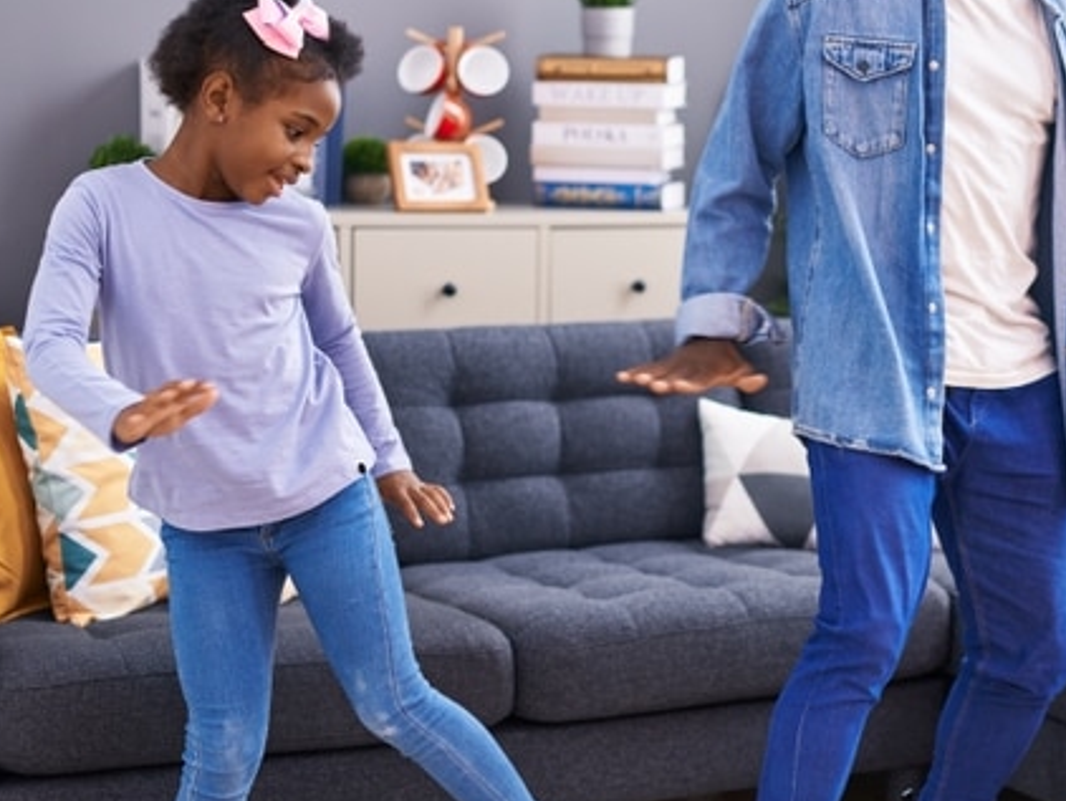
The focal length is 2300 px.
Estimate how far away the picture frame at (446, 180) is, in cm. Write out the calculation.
Edges: (389, 176), (486, 176)
True size ≈ 18.9 cm
Apparent size = 486 − 389 = 97 px
Depth = focal length × true size / apparent size = 2300 × 18.9 / 97 = 448.1 cm
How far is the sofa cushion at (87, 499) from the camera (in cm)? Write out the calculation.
Edges: (16, 336), (74, 626)
True size ≈ 40.1 cm
Apparent size = √((74 − 16)² + (626 − 336)²) = 296 px
Depth = focal length × true size / apparent size = 2300 × 40.1 / 296 = 311.6 cm
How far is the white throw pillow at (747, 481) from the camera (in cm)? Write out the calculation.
Edges: (715, 399), (715, 547)
True size ≈ 24.3 cm
Apparent size = 547 − 399 = 148 px
Depth = focal length × true size / apparent size = 2300 × 24.3 / 148 = 377.6 cm
